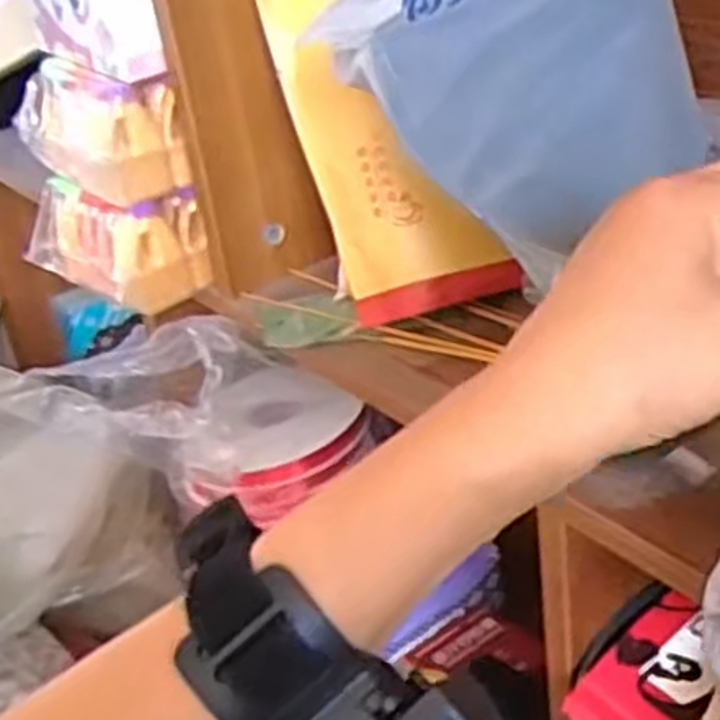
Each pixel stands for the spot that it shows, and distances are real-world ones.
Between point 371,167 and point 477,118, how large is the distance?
0.467ft

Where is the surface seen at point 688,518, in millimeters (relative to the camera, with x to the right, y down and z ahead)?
(147, 71, 461)

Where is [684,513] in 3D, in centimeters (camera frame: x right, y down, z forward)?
(14.6, 6.9, 46.1)

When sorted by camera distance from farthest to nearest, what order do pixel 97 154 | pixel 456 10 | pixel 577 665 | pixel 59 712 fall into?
pixel 97 154 → pixel 577 665 → pixel 456 10 → pixel 59 712

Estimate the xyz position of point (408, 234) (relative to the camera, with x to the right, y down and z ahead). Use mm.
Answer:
(28, -71, 583)

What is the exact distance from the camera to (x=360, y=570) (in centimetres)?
26.5

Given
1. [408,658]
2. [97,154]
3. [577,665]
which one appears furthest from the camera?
[408,658]

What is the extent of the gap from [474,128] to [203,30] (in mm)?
232

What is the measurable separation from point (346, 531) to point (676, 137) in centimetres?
33.5

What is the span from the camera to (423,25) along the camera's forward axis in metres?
0.435

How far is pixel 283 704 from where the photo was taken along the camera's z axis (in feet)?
0.879

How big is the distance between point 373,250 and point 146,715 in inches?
14.27

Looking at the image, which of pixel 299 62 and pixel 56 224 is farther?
pixel 56 224

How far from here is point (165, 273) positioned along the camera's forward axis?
68.0cm

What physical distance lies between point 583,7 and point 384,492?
28.2 centimetres

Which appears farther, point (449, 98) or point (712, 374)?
point (449, 98)

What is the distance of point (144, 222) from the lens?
2.165 feet

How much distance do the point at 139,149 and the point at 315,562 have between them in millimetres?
434

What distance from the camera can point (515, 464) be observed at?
265 mm

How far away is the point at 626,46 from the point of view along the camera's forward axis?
0.470 metres

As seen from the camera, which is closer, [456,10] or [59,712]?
[59,712]

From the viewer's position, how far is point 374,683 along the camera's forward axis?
27.8cm

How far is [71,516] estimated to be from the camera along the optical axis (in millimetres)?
814
